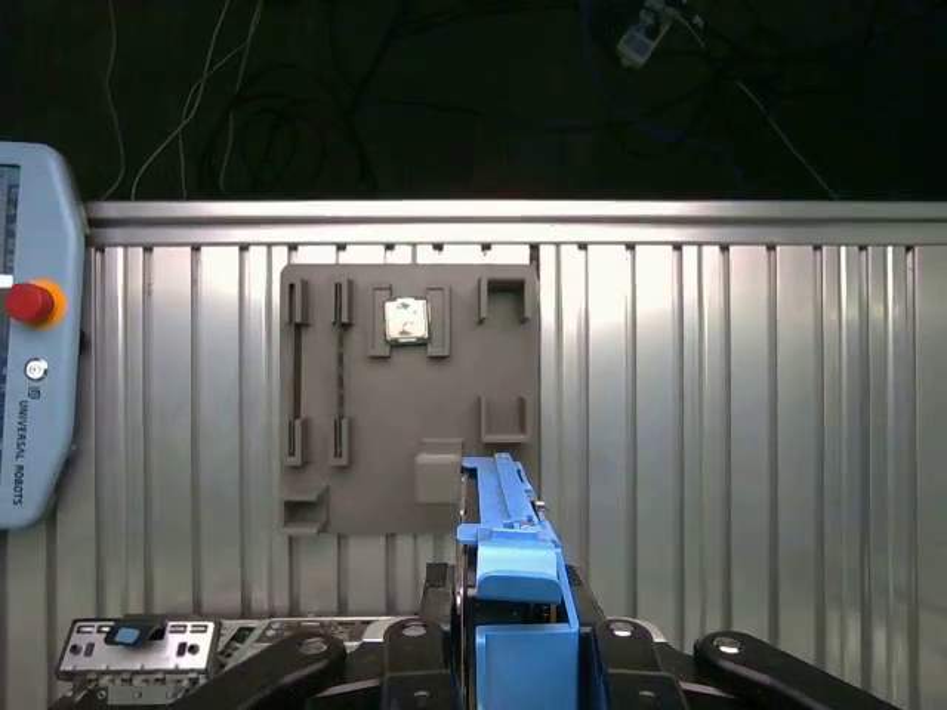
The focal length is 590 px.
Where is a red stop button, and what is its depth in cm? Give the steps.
Pixel: (31, 303)
Opposite edges: (30, 283), (30, 324)
Apparent span = 324 - 283 = 41 px
Actual span ~ 3.0 cm
Distance from the camera = focal length * actual span / apparent span = 590 * 3.0 / 41 = 43.2 cm
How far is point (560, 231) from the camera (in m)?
0.482
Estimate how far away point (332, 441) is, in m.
0.451
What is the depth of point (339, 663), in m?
0.101
